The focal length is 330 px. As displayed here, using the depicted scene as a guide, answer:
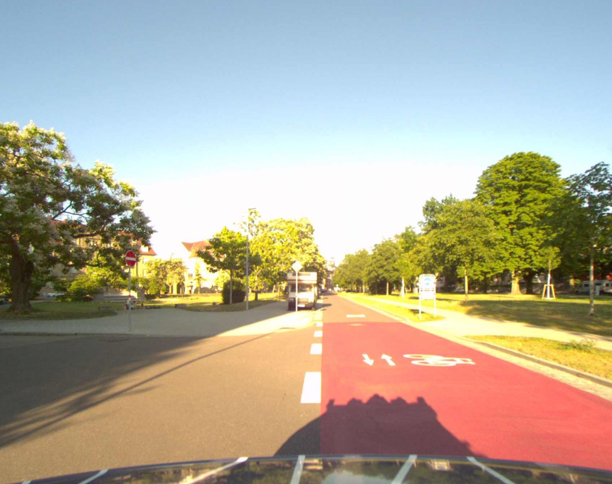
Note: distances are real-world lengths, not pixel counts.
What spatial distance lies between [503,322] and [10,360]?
16539 millimetres

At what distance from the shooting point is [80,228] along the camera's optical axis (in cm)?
1876

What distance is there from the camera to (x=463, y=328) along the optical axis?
12.5 metres

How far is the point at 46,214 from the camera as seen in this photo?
16.5 m

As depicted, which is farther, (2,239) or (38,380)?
(2,239)

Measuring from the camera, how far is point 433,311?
1959 cm

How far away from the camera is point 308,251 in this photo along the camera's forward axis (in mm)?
63896

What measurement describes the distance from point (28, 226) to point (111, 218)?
27.3 ft

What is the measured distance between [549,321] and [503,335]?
12.6 ft

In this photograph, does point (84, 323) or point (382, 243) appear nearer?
point (84, 323)

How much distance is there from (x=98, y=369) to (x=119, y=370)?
55cm

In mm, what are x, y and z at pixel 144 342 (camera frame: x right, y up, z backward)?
(-5081, -3177, -9938)

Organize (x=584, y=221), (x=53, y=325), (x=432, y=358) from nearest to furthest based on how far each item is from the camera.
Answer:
(x=432, y=358) → (x=584, y=221) → (x=53, y=325)

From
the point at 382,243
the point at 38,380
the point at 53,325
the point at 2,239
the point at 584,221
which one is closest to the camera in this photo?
the point at 38,380

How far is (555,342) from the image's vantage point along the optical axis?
8.82 metres

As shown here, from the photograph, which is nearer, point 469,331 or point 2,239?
point 469,331

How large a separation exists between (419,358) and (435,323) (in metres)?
8.37

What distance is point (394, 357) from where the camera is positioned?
7.04 metres

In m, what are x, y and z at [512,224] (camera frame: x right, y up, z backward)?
(27.84, 2.06, -45.60)

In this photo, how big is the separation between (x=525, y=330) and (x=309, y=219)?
52.6 meters

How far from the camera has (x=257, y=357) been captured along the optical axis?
24.6ft

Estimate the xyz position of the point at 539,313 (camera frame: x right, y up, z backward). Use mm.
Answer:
(10634, -3281, -14750)

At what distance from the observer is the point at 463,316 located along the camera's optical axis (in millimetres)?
16477
